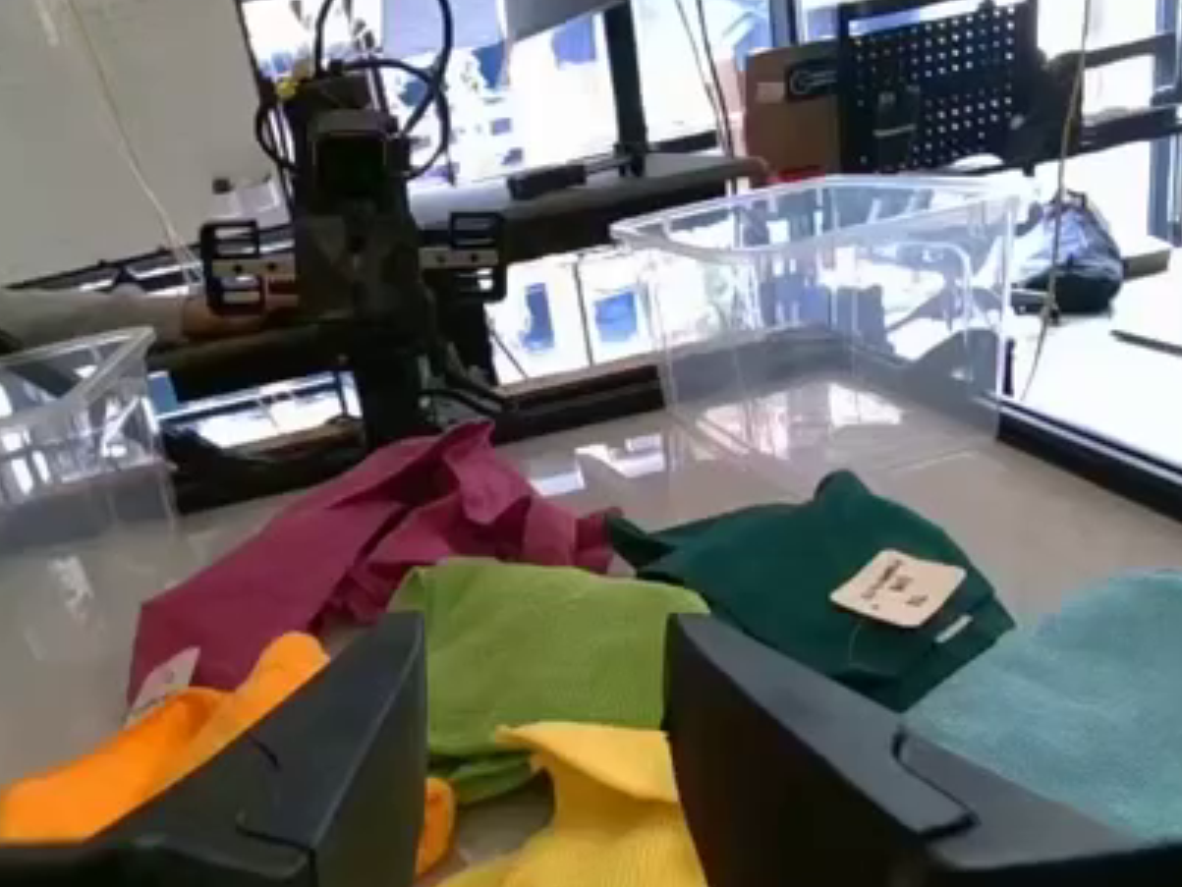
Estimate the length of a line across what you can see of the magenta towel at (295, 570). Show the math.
True size ≈ 20.9 cm
Endpoints: (139, 620), (536, 495)
Apparent size = √((536 − 139)² + (620 − 495)²) = 416 px
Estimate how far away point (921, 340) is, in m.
0.565
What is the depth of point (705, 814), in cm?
9.2
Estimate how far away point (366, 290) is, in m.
0.543
